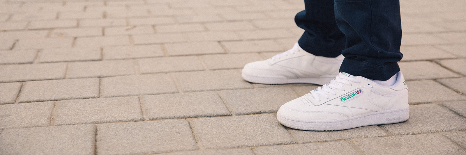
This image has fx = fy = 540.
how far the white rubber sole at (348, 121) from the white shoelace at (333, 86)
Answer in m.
0.083 metres
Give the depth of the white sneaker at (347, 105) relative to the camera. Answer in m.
1.164 metres
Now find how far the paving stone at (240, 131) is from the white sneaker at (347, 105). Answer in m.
0.238 metres
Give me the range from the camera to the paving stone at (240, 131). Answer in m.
1.136 metres
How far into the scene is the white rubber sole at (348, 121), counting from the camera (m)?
1.161 metres
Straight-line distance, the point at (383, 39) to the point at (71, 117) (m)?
0.682 metres
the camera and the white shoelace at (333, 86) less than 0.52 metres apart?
no
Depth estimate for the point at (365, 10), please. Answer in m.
1.084 metres
